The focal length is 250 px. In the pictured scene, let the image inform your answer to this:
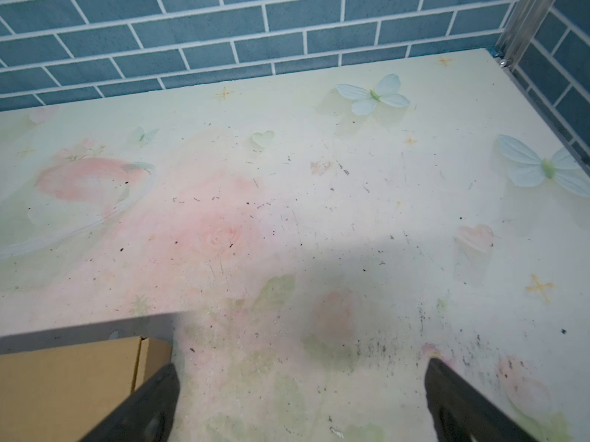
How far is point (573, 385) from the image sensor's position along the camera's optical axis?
19.5 centimetres

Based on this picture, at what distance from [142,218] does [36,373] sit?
17.2 cm

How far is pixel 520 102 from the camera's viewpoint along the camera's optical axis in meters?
0.365

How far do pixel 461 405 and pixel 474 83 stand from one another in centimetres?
47.5

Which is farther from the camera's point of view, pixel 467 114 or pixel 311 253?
pixel 467 114

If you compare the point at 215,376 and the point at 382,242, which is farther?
the point at 382,242

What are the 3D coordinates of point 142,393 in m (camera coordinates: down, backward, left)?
(0.050, -0.075, 0.047)

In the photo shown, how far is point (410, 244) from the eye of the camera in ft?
0.889

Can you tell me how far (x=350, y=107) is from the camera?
396 millimetres

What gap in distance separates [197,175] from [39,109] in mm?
382

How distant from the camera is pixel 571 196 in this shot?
283 mm

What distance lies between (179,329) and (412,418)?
22.2 centimetres

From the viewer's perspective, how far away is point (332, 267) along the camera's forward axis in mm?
265

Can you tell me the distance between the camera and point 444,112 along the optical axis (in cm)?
37.2

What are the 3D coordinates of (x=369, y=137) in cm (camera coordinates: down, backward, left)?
(-11.1, -35.9, -10.7)

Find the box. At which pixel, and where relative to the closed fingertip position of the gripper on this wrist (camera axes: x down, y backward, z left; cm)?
(34, 390), offset (7.1, -10.2, 20.6)

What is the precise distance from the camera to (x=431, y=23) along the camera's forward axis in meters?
0.439

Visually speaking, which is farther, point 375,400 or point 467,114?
point 467,114
